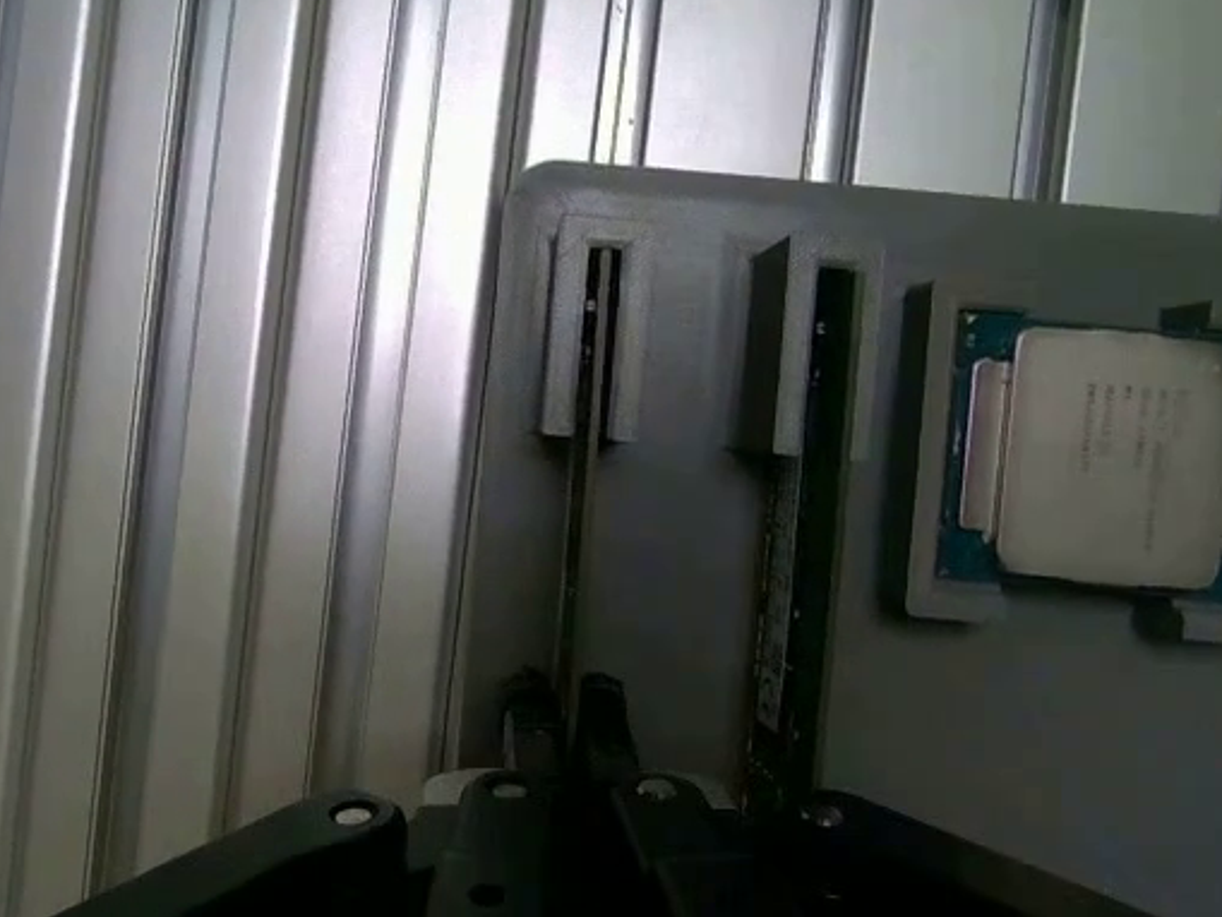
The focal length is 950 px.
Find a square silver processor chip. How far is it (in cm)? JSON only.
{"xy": [1122, 416], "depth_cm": 15.4}
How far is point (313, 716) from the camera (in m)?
0.18
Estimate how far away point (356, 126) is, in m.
0.18
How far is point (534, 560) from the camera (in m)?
0.17
